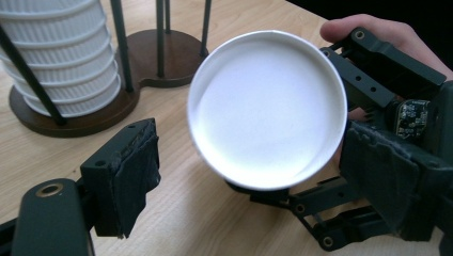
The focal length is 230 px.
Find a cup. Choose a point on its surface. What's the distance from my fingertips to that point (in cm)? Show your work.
Where the fingertips would meet: pixel (246, 143), depth ≈ 11.4 cm
Cup: pixel (268, 109), depth ≈ 9.2 cm
Ahead = object depth - fingertip depth = 9.2 - 11.4 = -2.2 cm
Right of the fingertips ≈ 0.7 cm
Down from the fingertips ≈ -1.5 cm
Distance = sqrt(ahead^2 + right^2 + down^2) = sqrt((-2.2)^2 + 0.7^2 + (-1.5)^2) = 2.8 cm
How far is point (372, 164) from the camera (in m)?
0.078
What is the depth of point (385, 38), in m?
0.142
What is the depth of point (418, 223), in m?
0.063
